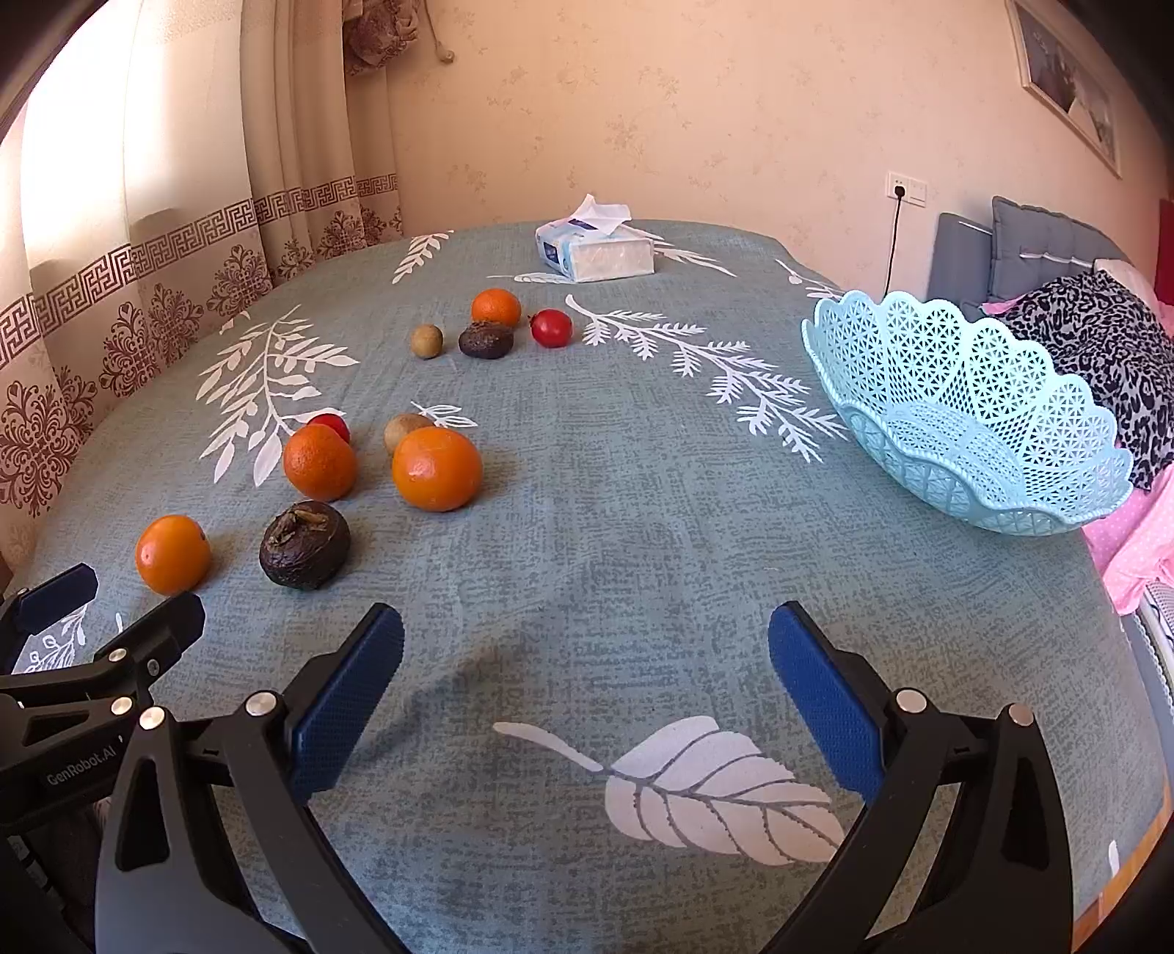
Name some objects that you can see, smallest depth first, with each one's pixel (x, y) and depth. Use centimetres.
- orange fruit: [434, 469], 18.0 cm
- orange fruit: [317, 461], 18.4 cm
- red tomato: [550, 328], 30.4 cm
- orange fruit: [500, 305], 32.3 cm
- tissue pack: [593, 244], 40.4 cm
- white power socket: [916, 194], 94.0 cm

